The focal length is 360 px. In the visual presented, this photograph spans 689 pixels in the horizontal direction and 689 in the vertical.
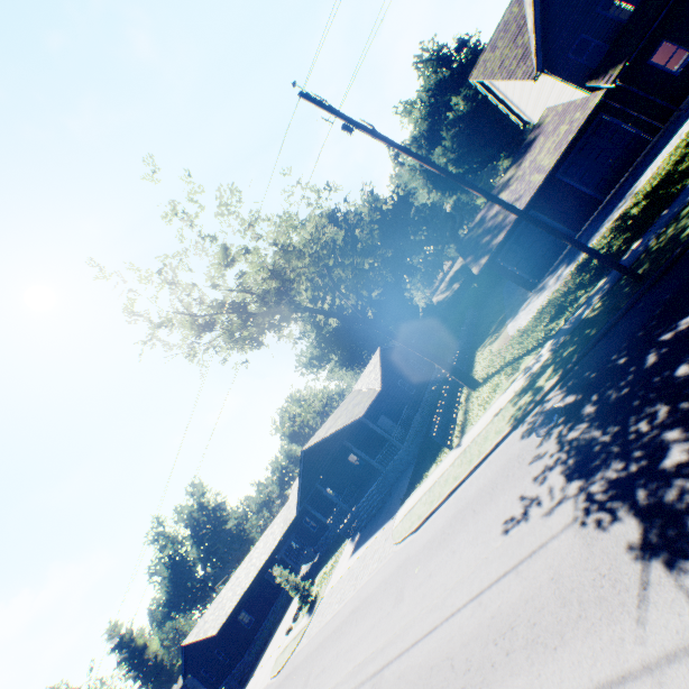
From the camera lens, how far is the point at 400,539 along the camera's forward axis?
1590cm

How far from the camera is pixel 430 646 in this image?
8.78m

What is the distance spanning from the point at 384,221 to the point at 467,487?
4588cm

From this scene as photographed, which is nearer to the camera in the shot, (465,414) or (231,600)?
(465,414)

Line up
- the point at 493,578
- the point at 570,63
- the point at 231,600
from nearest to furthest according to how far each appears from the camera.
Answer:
1. the point at 493,578
2. the point at 570,63
3. the point at 231,600

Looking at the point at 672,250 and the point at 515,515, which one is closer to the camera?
the point at 515,515

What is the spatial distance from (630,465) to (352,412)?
67.7 feet

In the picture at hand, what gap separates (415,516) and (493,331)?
1592 centimetres

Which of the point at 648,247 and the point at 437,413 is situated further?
the point at 437,413

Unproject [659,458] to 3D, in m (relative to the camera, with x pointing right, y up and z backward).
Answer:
(5.19, -1.87, -6.01)

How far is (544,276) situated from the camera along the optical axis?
2219 centimetres

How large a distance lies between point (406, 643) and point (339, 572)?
15.7 metres

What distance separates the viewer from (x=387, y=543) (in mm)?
17435

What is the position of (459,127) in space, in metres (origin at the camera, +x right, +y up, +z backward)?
(15.53, 29.27, -48.05)

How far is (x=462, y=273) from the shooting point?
53541 mm

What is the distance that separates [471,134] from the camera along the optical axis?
48925 mm

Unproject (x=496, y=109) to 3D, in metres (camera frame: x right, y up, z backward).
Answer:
(19.90, 30.75, -46.64)

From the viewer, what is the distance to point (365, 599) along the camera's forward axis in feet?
50.7

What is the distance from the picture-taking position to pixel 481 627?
7481mm

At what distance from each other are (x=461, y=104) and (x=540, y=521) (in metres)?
58.1

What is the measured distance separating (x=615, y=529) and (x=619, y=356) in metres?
4.74

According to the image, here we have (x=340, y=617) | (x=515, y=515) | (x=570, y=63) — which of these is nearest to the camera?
(x=515, y=515)

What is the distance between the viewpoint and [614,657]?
476 cm
